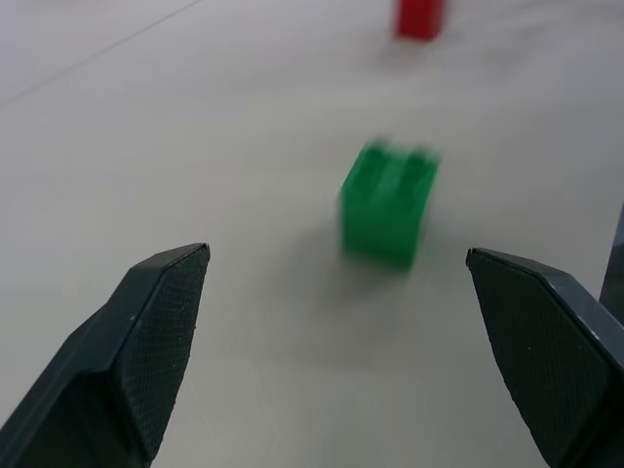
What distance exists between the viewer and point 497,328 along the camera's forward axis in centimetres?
8.5

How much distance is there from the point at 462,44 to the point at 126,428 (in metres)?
0.311

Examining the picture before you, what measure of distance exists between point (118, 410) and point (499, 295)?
78 millimetres

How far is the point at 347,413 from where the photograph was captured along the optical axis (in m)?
0.104

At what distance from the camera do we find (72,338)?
61mm

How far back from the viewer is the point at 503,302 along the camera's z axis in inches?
3.30

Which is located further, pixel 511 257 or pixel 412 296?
pixel 412 296

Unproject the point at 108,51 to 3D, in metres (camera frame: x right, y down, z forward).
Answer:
(-0.198, -0.180, 0.370)

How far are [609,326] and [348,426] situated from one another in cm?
6.4

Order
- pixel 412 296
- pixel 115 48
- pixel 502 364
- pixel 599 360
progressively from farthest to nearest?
pixel 115 48 > pixel 412 296 > pixel 502 364 > pixel 599 360

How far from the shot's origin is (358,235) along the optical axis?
6.49 inches

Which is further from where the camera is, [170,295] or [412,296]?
[412,296]

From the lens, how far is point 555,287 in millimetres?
70

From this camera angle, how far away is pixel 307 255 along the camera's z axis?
0.554 ft

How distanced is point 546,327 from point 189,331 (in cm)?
7.1

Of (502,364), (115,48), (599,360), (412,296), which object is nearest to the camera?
(599,360)

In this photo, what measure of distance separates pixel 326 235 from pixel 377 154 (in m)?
0.043

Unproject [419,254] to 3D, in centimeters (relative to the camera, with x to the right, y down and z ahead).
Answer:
(4.5, 0.8, 16.0)

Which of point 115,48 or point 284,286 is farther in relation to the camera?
point 115,48

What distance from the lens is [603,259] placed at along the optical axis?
5.86 inches

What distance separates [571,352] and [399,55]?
0.268 m

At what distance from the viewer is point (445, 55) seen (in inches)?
10.76

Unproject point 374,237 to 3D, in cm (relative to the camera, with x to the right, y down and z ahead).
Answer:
(2.6, 0.1, 16.1)
